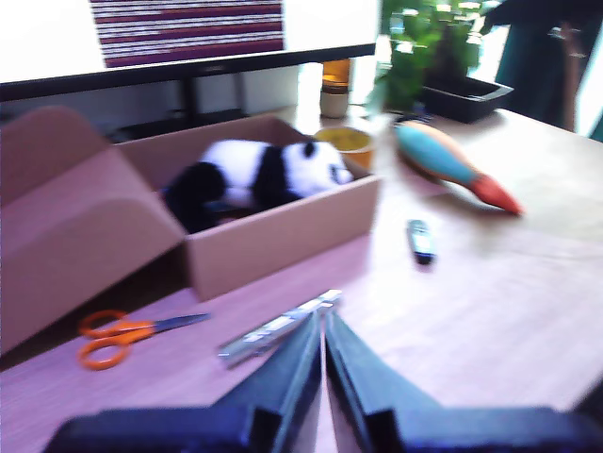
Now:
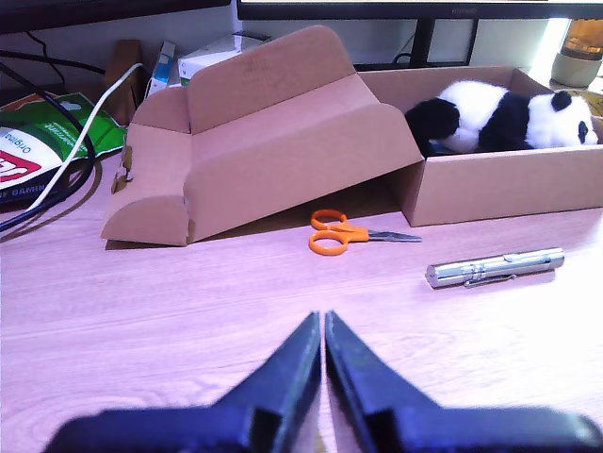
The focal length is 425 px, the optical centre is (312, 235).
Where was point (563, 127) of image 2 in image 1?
[318, 173]
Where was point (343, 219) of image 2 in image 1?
[121, 316]
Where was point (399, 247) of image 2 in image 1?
[189, 331]
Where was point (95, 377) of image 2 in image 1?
out of view
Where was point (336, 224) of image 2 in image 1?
[114, 325]
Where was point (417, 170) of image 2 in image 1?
[188, 248]
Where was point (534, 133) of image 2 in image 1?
[296, 182]
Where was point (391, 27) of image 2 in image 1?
[153, 89]
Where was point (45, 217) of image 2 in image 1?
out of view
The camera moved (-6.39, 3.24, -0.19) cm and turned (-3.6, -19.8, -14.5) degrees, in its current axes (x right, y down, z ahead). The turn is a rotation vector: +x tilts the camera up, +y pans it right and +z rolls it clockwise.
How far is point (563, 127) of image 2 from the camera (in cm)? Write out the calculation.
Same point in image 1: (318, 173)
Lens distortion: small
With the camera's turn undone = (318, 173) rotated by (3.6, 19.8, 14.5) degrees = (492, 163)
Shift in x = 492 - 563 = -71 px
Pixels from centre = 492 - 312 = 180 px
Depth = (focal length × move right - pixels from centre × move ahead) / shift = (425 × (-6.39) - 180 × (-0.19)) / (-71) = (-2715.75 - (-34.2)) / (-71) = -2681.55 / (-71) = 37.8 cm
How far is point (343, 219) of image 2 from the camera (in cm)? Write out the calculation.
Same point in image 1: (121, 316)
Lens distortion: small
With the camera's turn undone = (121, 316) rotated by (3.6, 19.8, 14.5) degrees = (269, 255)
Shift in x = 269 - 343 = -74 px
Pixels from centre = 269 - 312 = -43 px
Depth = (focal length × move right - pixels from centre × move ahead) / shift = (425 × (-6.39) - (-43) × (-0.19)) / (-74) = (-2715.75 - 8.17) / (-74) = -2723.92 / (-74) = 36.8 cm
